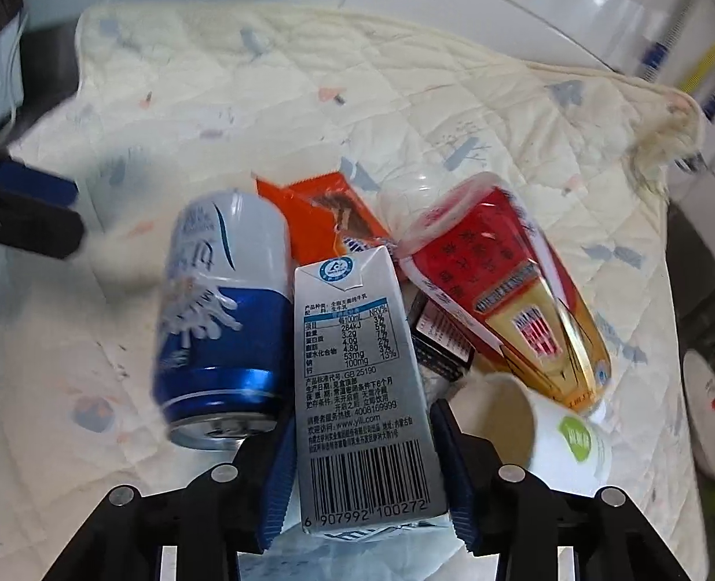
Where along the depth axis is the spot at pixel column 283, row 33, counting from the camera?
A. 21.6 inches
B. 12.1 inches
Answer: B
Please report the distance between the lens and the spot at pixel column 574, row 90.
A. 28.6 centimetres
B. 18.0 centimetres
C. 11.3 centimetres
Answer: A
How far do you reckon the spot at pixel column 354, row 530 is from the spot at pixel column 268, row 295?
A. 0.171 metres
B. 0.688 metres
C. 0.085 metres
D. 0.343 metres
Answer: C
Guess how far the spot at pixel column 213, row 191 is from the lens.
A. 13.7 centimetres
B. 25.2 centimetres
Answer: B
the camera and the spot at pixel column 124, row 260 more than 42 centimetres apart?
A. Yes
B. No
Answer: B
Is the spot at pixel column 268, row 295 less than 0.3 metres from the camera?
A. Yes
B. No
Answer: A
